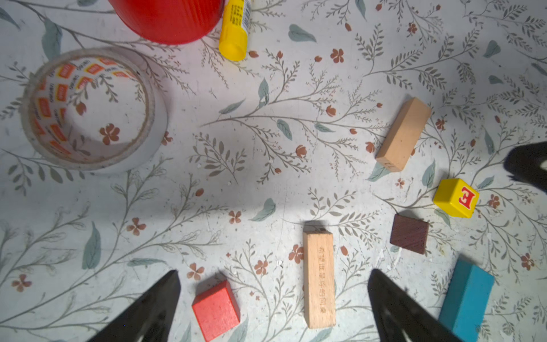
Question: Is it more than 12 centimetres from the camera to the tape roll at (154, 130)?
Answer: yep

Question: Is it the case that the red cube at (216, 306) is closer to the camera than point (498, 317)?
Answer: yep

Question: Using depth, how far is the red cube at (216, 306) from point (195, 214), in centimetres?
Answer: 7.3 centimetres

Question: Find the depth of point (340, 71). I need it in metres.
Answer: 0.211 metres

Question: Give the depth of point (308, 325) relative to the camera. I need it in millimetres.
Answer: 168 millimetres

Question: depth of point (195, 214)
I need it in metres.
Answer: 0.174 metres

